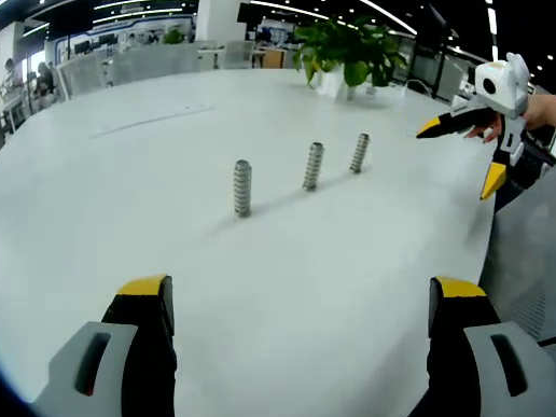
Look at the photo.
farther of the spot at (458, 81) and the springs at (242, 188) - The spot at (458, 81).
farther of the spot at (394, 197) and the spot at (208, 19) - The spot at (208, 19).
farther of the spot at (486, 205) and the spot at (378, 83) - The spot at (378, 83).
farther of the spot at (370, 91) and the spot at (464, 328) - The spot at (370, 91).
